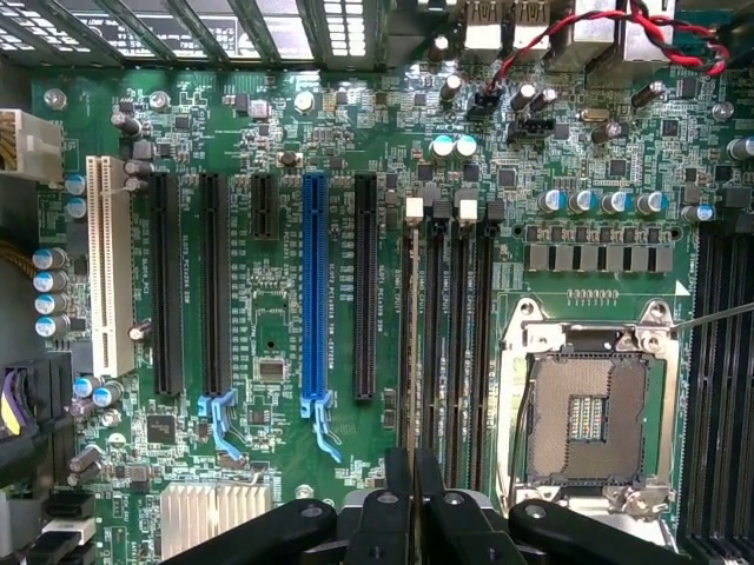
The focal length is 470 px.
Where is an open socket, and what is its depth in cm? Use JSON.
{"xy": [586, 417], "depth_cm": 19.9}
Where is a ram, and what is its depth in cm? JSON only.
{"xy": [411, 354], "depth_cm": 19.4}
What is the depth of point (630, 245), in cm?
19.4
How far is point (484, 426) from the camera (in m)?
0.195
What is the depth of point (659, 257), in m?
0.188
